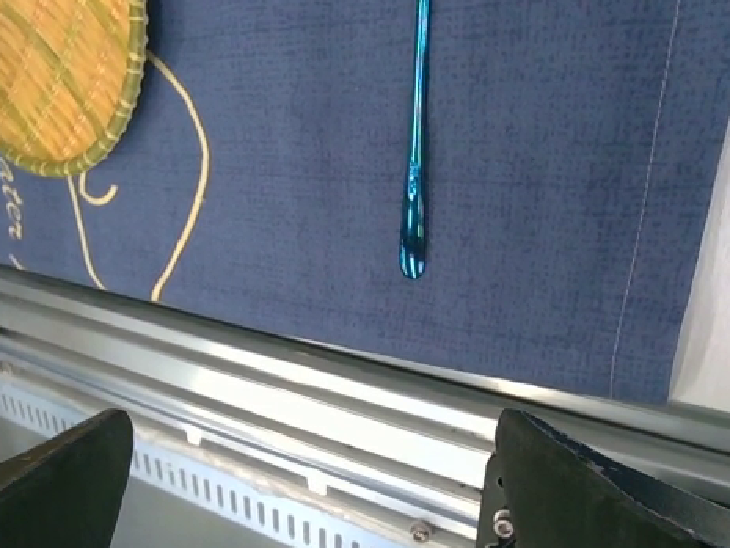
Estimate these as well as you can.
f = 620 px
> Need the left-right offset of the cloth near x=242, y=208 wrt the fingertips.
Options: 0.038 metres left | 0.038 metres right
0.038 metres left
> Say the depth of the cloth near x=242, y=208.
Options: 0.163 metres | 0.307 metres
0.307 metres
